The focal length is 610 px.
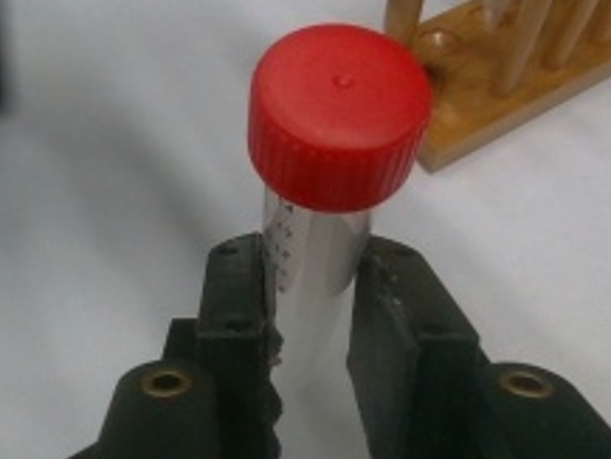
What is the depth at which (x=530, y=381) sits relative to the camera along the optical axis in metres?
0.073

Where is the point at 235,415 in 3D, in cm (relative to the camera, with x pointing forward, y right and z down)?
(7.5, -0.9, 2.3)

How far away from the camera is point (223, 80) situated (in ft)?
0.973

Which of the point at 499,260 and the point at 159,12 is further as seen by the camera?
the point at 159,12

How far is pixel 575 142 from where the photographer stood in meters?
0.279

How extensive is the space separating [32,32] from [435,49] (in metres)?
0.206

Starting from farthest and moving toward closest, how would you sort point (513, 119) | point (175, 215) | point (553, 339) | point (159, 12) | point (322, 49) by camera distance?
1. point (159, 12)
2. point (513, 119)
3. point (175, 215)
4. point (553, 339)
5. point (322, 49)

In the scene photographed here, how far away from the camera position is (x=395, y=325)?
3.07 inches

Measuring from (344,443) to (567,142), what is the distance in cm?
16.7

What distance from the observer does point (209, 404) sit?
2.53 inches

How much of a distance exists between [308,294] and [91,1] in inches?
11.89

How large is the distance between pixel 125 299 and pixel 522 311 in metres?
0.146

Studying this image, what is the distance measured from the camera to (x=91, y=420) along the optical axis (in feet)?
0.649

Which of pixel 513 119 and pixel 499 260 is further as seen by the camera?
pixel 513 119

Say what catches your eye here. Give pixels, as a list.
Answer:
- red-capped tube [316, 215]

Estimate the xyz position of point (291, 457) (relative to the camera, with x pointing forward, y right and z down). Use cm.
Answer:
(19.5, -0.5, 7.4)

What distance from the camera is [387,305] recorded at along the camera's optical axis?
0.268ft

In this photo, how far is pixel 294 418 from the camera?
202mm
